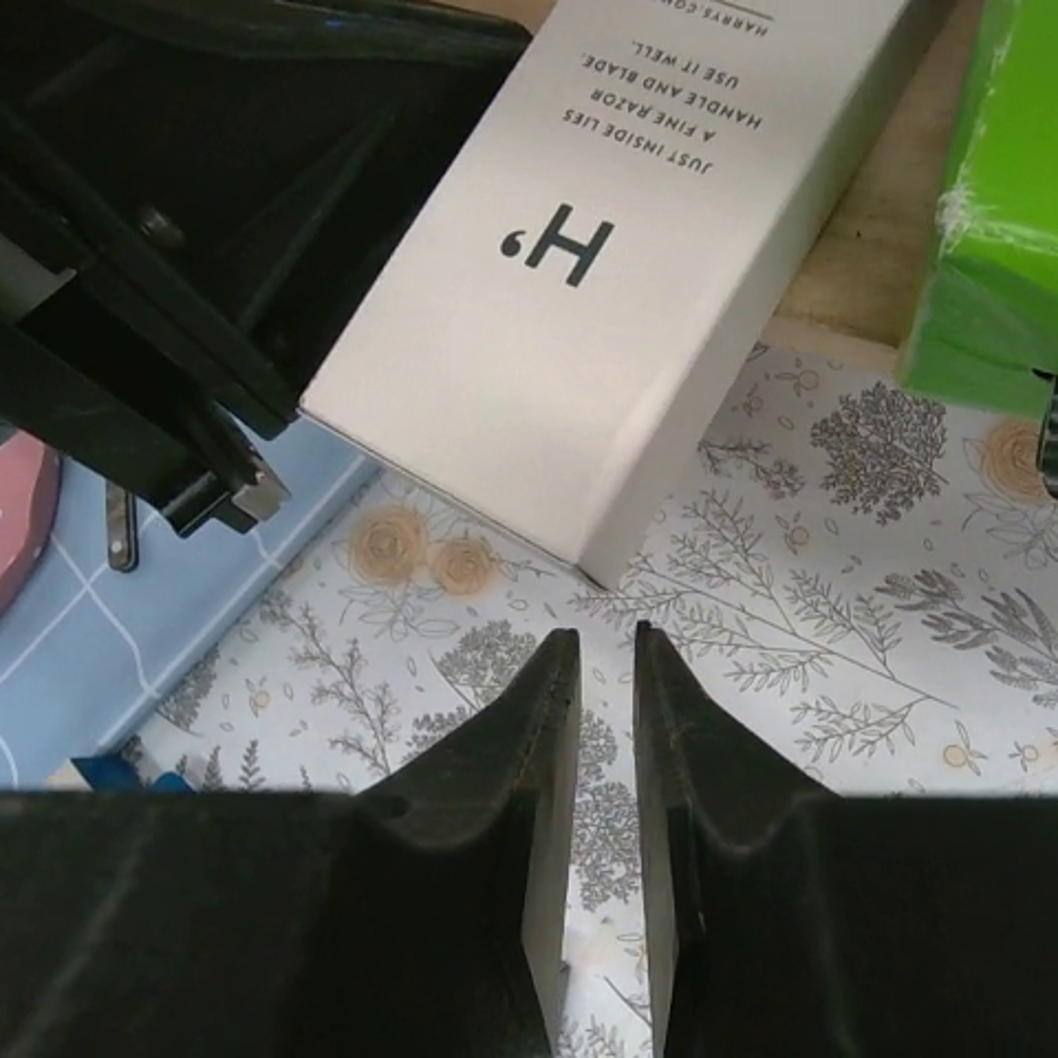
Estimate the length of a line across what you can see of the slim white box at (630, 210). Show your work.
True span: about 6.0 cm
Opposite edges: (479, 123), (779, 296)
Span in the image = sqrt((779 - 479)^2 + (296 - 123)^2) = 346 px
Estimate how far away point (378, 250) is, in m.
0.156
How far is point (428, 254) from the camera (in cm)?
14.5
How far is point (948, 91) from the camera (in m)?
0.168
